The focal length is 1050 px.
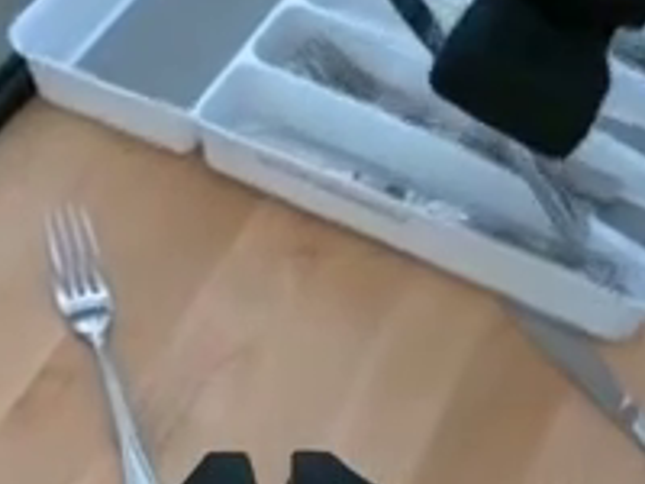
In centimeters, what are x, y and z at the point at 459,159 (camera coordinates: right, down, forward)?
(7.1, -4.3, 57.8)

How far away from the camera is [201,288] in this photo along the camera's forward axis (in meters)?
0.551

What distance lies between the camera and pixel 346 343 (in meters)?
0.539

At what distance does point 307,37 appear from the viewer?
625 millimetres

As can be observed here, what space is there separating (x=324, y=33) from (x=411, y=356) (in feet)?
0.671

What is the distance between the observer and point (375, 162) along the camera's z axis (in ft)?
1.943

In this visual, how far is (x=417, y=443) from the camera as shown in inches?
19.93

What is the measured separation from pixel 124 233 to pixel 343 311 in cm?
12.7

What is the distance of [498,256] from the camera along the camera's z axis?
540 mm

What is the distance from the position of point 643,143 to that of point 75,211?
0.327 meters

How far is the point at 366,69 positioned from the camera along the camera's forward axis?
0.624 m

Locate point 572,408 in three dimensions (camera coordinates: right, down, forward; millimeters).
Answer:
(121, 83, 529)

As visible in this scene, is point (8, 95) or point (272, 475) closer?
point (272, 475)

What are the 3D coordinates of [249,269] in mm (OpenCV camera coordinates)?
(-40, 15, 562)

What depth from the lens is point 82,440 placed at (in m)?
0.487

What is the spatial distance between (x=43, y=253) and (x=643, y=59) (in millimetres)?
376

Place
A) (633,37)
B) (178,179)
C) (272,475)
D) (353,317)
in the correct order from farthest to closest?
(633,37)
(178,179)
(353,317)
(272,475)

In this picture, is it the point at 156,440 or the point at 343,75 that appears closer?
the point at 156,440

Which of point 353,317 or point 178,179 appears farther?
point 178,179

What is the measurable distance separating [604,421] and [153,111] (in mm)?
282

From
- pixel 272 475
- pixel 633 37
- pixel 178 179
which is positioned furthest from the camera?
pixel 633 37

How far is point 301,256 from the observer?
0.571 meters

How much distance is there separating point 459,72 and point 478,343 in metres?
0.186
